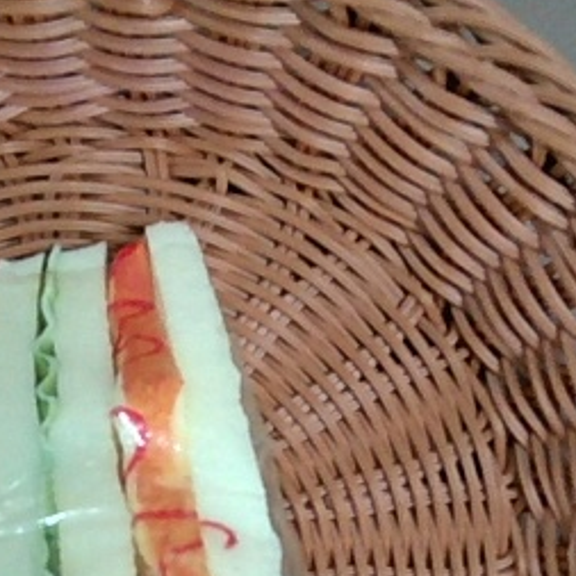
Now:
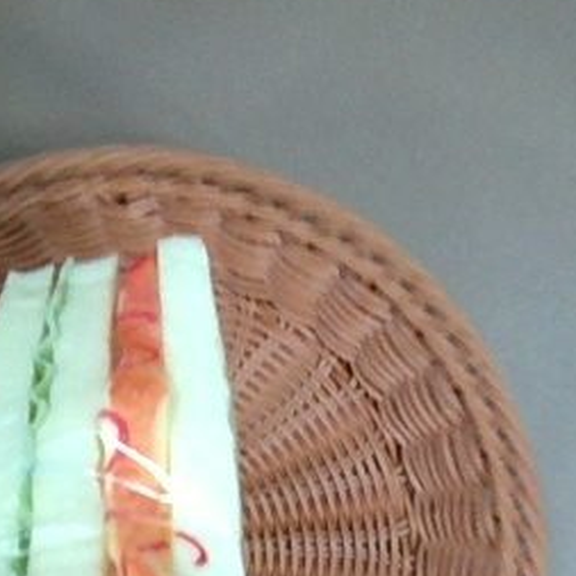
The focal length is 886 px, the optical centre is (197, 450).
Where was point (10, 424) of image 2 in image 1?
moved
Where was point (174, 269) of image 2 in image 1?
moved
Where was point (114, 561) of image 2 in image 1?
moved
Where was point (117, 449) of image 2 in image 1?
moved
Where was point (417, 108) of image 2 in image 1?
out of view
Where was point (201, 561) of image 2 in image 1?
moved
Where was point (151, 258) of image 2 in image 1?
moved
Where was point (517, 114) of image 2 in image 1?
out of view
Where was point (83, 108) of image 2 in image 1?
out of view
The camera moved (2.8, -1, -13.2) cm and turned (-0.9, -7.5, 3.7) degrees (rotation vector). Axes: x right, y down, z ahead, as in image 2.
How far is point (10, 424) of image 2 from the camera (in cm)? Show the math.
Same point in image 1: it moved, so can't triangulate
Depth by eye ≈ 14.8 cm
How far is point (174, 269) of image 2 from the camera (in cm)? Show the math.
Same point in image 1: it moved, so can't triangulate
Depth by eye ≈ 17.1 cm
